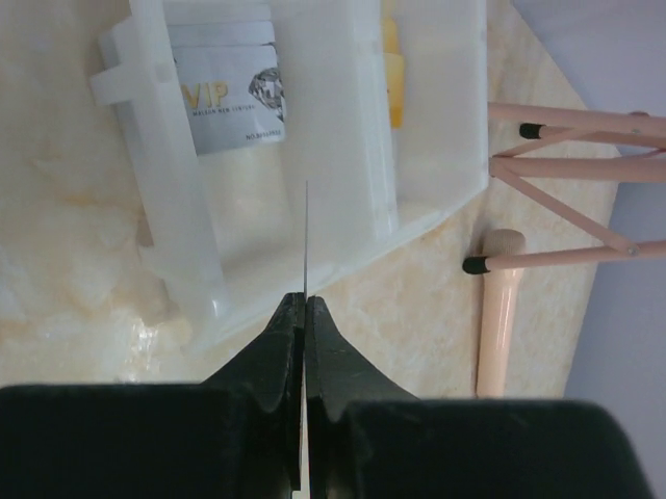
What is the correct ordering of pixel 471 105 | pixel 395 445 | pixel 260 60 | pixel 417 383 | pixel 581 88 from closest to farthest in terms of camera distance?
pixel 395 445 → pixel 260 60 → pixel 471 105 → pixel 417 383 → pixel 581 88

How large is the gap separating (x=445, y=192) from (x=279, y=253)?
145 mm

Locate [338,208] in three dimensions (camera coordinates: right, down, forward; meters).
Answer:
(0.003, -0.025, 0.278)

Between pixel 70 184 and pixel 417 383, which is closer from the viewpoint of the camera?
pixel 70 184

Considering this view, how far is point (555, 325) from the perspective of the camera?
0.740m

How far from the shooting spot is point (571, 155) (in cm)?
65.8

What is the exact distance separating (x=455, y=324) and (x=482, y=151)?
239 millimetres

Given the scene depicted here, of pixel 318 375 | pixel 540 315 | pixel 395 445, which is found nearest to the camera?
pixel 395 445

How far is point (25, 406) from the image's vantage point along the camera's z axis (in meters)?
0.031

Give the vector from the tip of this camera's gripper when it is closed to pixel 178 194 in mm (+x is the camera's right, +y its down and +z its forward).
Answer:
(-53, -42, 32)

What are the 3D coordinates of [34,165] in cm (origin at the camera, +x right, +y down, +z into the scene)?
(-14.3, -4.0, 20.5)

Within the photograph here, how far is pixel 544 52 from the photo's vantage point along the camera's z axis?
54.6 centimetres

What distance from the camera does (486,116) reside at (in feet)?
1.075

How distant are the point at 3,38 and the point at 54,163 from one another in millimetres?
57

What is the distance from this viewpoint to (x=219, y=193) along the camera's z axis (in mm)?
275

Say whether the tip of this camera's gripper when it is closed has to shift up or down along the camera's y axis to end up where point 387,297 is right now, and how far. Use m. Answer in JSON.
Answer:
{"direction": "down", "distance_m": 0.025}

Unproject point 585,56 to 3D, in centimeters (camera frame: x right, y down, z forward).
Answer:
(30.4, -23.4, 56.1)

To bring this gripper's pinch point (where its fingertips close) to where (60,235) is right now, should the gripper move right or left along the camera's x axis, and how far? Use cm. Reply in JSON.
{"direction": "left", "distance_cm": 12.8}

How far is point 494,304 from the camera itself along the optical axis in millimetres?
516

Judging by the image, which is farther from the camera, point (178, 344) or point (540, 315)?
point (540, 315)

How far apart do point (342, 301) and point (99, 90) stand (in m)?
0.238

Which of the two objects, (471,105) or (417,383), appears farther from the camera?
(417,383)

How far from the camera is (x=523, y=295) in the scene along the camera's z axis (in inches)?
24.82

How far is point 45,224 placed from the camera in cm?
21.2

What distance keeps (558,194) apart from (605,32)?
0.216 meters

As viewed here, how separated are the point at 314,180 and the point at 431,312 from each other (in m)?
0.244

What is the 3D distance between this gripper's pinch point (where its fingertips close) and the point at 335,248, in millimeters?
141
